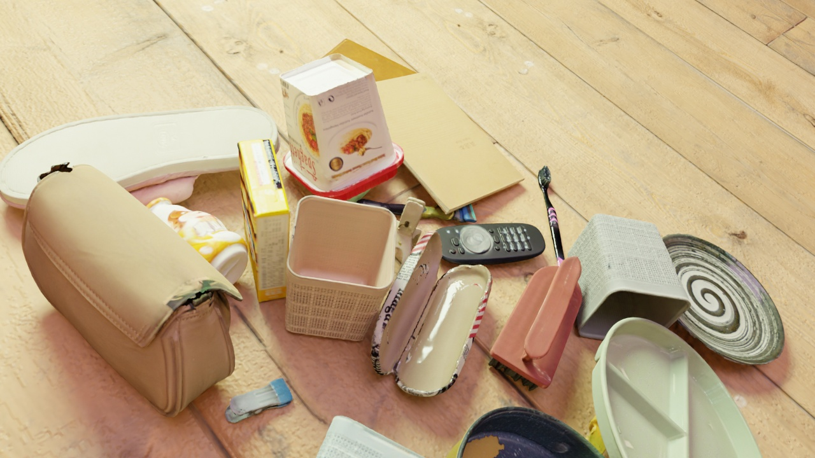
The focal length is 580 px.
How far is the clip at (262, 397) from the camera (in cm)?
50.4
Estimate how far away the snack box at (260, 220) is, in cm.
54.2
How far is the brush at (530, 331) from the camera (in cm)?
59.5
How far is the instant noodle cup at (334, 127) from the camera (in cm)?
63.4
